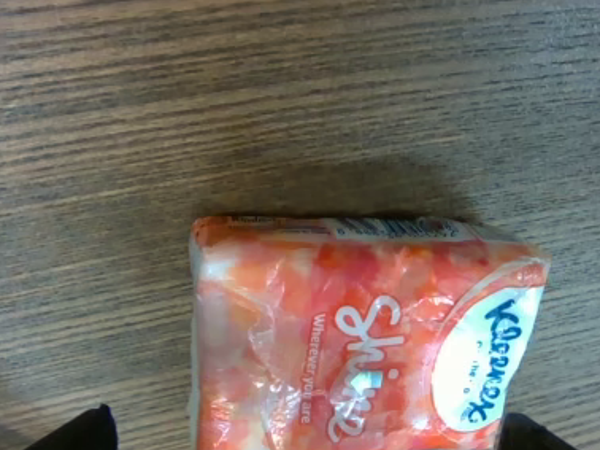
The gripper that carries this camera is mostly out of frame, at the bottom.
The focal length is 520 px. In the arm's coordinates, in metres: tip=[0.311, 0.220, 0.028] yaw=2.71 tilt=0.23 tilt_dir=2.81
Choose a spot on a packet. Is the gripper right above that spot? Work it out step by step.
Packet: pixel (365, 314)
Going straight down, the gripper lands at: (293, 395)
Error right in the image ≈ 0.015 m
Error up in the image ≈ 0.017 m
Image right, in the arm's axes = (cos(yaw), sin(yaw)) = (cos(2.71), sin(2.71)) = (-0.908, 0.418)
Image up, in the arm's axes = (-sin(yaw), cos(yaw)) = (-0.418, -0.908)
Move = error right × image right + error up × image up = 0.015 × (-0.908, 0.418) + 0.017 × (-0.418, -0.908) = (-0.021, -0.009) m
New position = tip + move = (0.311, 0.220) + (-0.021, -0.009) = (0.290, 0.211) m
Length of the move = √((-0.021)² + (-0.009)²) = 0.023 m
Lined up (within 0.02 m)? 0.023 ≥ 0.02, so no
